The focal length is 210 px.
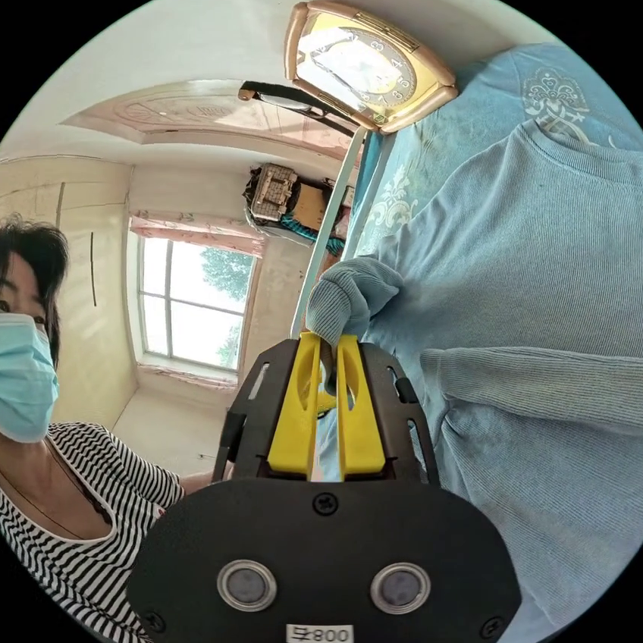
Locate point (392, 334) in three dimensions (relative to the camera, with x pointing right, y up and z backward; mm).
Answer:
(103, -18, -299)

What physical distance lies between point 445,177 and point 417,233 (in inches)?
4.12

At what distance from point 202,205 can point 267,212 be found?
1.257 meters

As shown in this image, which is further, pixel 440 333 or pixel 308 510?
pixel 440 333

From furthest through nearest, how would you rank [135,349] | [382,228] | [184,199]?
[135,349], [184,199], [382,228]

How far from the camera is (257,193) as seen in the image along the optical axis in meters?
1.692

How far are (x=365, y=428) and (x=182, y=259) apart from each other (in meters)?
3.637

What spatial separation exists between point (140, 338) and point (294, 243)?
3364 millimetres

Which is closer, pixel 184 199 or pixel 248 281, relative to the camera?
pixel 184 199

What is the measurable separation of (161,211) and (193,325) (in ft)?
6.303

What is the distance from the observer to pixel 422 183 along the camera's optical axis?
1.027 feet

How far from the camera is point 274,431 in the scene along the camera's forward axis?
0.217 feet

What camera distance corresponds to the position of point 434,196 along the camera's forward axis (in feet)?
0.860

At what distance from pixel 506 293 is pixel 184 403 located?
177.04 inches

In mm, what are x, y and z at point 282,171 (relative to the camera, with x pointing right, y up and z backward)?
(-351, 1339, -1632)

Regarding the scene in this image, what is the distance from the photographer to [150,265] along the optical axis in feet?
9.236

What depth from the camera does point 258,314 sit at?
312.0 centimetres

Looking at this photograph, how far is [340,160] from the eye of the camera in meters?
1.392

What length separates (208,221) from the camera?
236.8 centimetres

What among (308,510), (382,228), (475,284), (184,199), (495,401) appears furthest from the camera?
(184,199)

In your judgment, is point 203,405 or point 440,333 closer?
point 440,333

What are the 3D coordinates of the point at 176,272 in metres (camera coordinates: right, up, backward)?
(-2.305, 0.817, -2.904)

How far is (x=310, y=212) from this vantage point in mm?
1955
